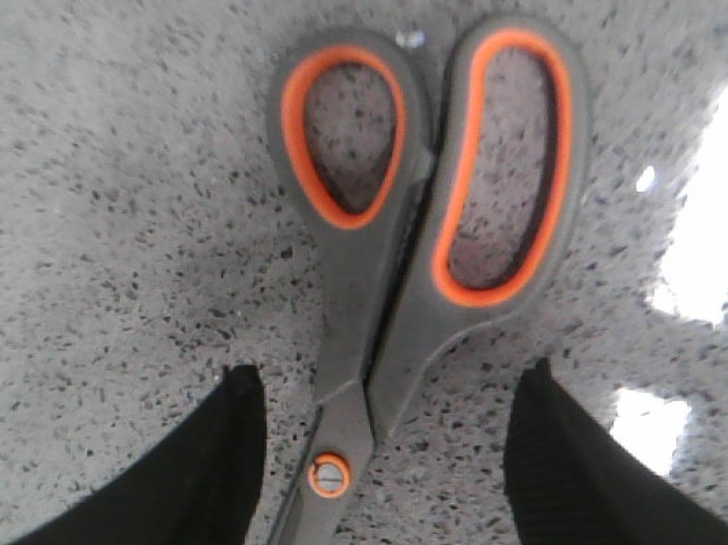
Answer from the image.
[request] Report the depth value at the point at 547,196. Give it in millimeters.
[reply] 160 millimeters
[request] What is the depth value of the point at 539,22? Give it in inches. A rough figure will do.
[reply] 6 inches
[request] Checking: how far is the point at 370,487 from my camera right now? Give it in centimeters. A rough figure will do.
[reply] 18 centimeters
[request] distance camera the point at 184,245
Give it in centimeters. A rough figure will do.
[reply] 18 centimeters
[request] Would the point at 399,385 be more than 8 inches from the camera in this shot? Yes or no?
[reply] No
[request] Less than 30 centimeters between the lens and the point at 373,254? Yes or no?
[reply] Yes
